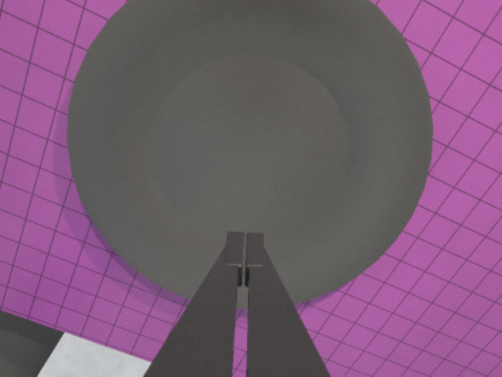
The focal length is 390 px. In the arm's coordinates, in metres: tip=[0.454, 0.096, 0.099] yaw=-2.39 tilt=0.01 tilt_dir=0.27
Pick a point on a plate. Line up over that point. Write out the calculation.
Plate: pixel (250, 137)
Where the gripper would land: (250, 137)
Error right in the picture: about 0.000 m
Error up in the picture: about 0.000 m
Picture right, in the arm's axes = (cos(yaw), sin(yaw)) = (cos(-2.39), sin(-2.39)) = (-0.731, -0.683)
Picture up, in the arm's axes = (-sin(yaw), cos(yaw)) = (0.683, -0.731)
Move = error right * picture right + error up * picture up = 0.000 * (-0.731, -0.683) + 0.000 * (0.683, -0.731) = (0.000, 0.000) m
New position = tip + move = (0.454, 0.096) + (0.000, 0.000) = (0.454, 0.096) m
Length of the move = sqrt(0.000^2 + 0.000^2) = 0.000 m
Lined up before the move (within 0.02 m)? 0.000 < 0.02, so yes
